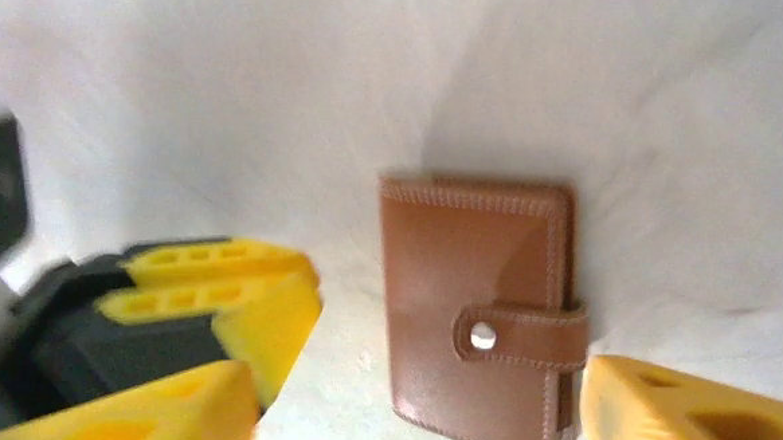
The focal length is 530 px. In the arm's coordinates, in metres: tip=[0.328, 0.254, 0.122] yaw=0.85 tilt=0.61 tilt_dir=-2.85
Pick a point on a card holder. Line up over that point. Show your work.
Card holder: pixel (481, 309)
Where the gripper would land: (566, 256)
Gap right in the image: about -0.028 m
Gap up in the image: about -0.021 m
Image right, in the arm's axes = (cos(yaw), sin(yaw)) = (cos(0.85), sin(0.85)) = (0.660, 0.751)
Image up, in the arm's axes = (-sin(yaw), cos(yaw)) = (-0.751, 0.660)
Move = gap right * image right + gap up * image up = -0.028 * (0.660, 0.751) + (-0.021) * (-0.751, 0.660) = (-0.003, -0.035) m
Goal = tip + move = (0.328, 0.254) + (-0.003, -0.035) = (0.325, 0.219) m
Length of the move = sqrt((-0.003)^2 + (-0.035)^2) = 0.035 m
Lined up before the move (within 0.02 m)? 0.035 >= 0.02, so no
